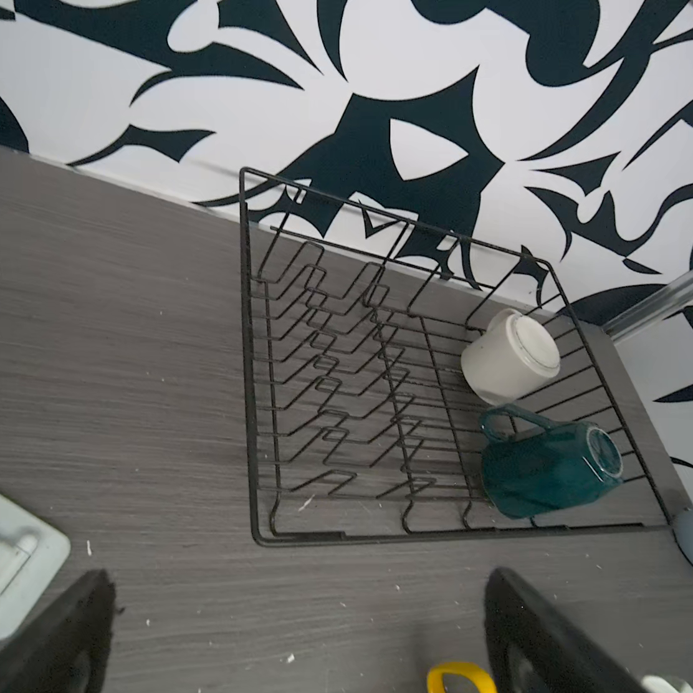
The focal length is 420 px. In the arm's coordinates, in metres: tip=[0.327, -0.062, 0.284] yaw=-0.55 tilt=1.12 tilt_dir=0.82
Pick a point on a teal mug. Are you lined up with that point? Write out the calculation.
Teal mug: pixel (548, 471)
Spot straight below the gripper: (147, 651)
Offset right in the picture ≈ 0.342 m
Offset up in the picture ≈ 0.136 m
Picture right, in the arm's axes = (cos(yaw), sin(yaw)) = (cos(-0.55), sin(-0.55)) = (0.853, -0.523)
Picture up, in the arm's axes = (-sin(yaw), cos(yaw)) = (0.523, 0.853)
Move = offset right × picture right + offset up × picture up = 0.342 × (0.853, -0.523) + 0.136 × (0.523, 0.853) = (0.363, -0.063) m
Target = tip + move = (0.327, -0.062) + (0.363, -0.063) = (0.690, -0.125) m
Length of the move = √(0.363² + (-0.063)²) = 0.368 m
Lined up (within 0.02 m)? 0.368 ≥ 0.02, so no
